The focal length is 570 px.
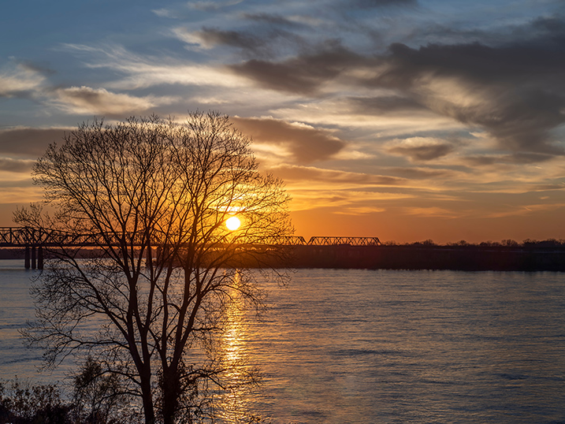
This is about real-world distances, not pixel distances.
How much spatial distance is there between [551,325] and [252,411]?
48.0m

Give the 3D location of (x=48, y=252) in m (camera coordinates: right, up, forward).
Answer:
(-12.47, -2.16, 30.52)

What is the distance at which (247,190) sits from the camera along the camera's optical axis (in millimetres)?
33708

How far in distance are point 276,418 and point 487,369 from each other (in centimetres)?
2027

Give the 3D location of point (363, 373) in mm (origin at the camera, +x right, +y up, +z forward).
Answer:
(5790, -11500, 40667)

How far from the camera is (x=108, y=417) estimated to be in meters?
29.7

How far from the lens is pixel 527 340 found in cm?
5638

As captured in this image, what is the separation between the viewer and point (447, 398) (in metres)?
34.5

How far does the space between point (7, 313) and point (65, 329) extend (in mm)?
19662

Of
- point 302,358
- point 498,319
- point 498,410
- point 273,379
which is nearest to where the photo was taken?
point 498,410

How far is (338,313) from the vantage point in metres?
78.2

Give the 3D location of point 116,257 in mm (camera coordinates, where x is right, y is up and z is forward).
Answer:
(-8731, -2382, 30048)

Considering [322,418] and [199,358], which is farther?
[199,358]

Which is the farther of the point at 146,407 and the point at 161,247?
the point at 161,247

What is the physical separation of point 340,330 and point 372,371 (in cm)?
2086

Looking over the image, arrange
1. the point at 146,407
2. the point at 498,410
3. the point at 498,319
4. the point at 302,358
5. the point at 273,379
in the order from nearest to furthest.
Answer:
the point at 146,407 → the point at 498,410 → the point at 273,379 → the point at 302,358 → the point at 498,319

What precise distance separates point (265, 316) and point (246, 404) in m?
43.0

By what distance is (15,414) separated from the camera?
25.3 meters

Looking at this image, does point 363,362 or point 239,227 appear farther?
point 363,362

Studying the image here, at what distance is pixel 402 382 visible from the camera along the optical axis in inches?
1502

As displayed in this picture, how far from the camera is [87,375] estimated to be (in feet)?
89.2

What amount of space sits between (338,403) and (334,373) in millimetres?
7551

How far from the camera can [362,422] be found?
97.8 feet
